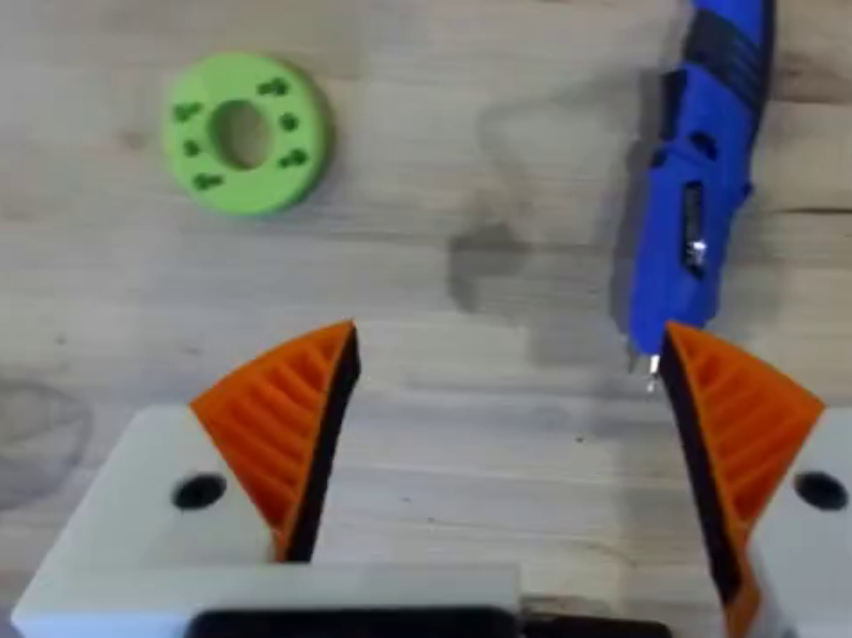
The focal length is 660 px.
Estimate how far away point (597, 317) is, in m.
0.41
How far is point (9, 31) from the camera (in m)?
0.39
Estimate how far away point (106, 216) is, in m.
0.41
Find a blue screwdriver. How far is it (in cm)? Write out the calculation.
Location: (700, 171)
Endpoints: (650, 167), (749, 185)
Span in the image = sqrt((749 - 650)^2 + (185 - 167)^2) = 101 px
True span: about 5.4 cm
Depth = focal length * true span / span in the image = 660 * 5.4 / 101 = 35.3 cm
